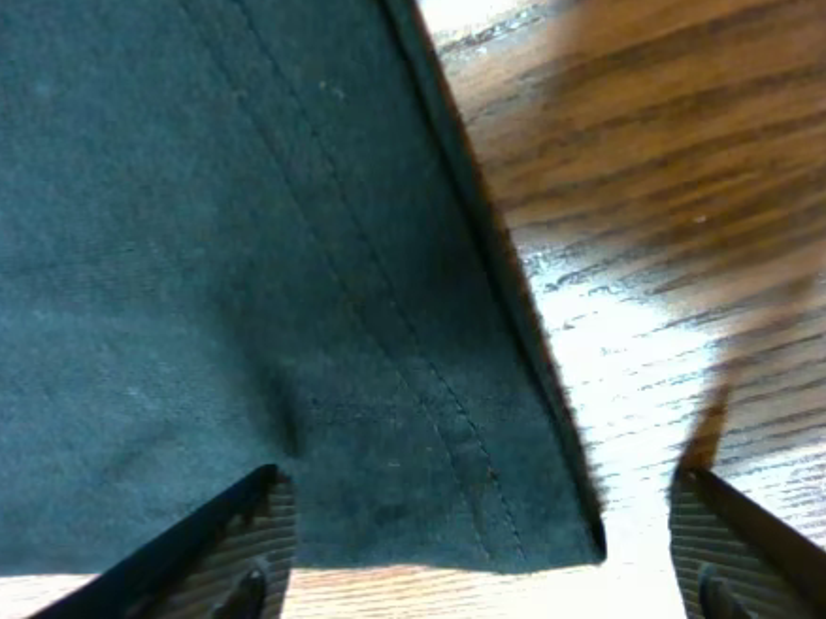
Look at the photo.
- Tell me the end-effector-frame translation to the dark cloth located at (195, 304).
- 4.0 cm left; 3.2 cm up; 0.5 cm forward
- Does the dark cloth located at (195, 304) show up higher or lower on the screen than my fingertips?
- higher
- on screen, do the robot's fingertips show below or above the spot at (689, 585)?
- above
